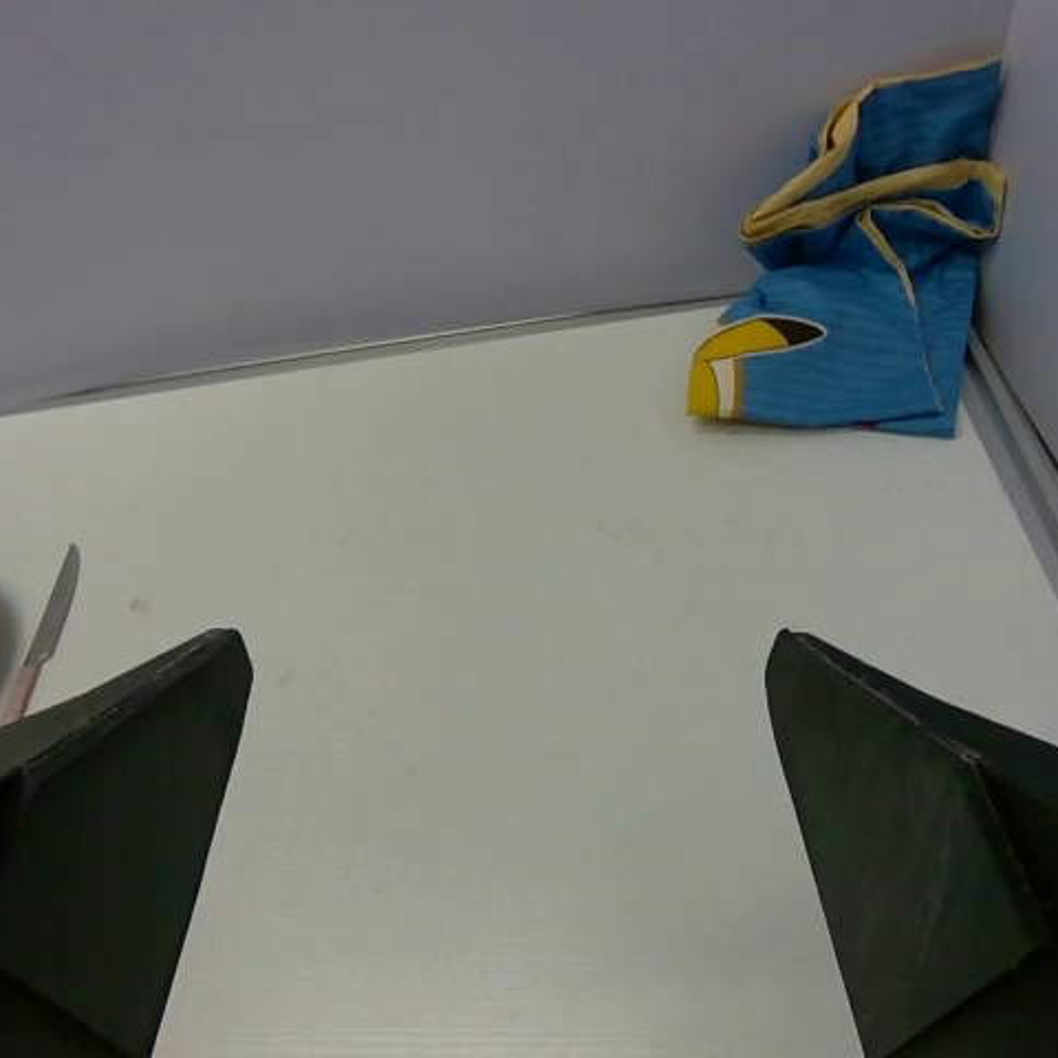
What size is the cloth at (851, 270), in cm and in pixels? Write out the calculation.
Actual size ~ 26.1 cm
Opposite edges: (817, 426), (893, 79)
Size in the image = sqrt((893 - 817)**2 + (426 - 79)**2) = 355 px
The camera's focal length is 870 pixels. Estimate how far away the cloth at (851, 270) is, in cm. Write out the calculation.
Depth = focal length * actual size / size in the image = 870 * 26.1 / 355 = 64.0 cm
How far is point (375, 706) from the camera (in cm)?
54.4
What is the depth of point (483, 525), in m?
0.626
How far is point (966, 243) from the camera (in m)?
0.687
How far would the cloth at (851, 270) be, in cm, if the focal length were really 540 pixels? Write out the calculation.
Depth = focal length * actual size / size in the image = 540 * 26.1 / 355 = 39.7 cm
